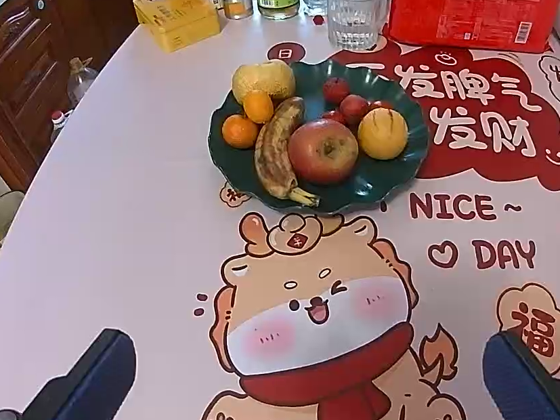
Operator: Which way should the gripper drift, right or left, to bump into the round yellow fruit located at (383,133)?
Robot: right
Operator: If you removed whichever of the round yellow fruit located at (383,133) or the speckled banana is further left in the image, which would remain?
Robot: the round yellow fruit
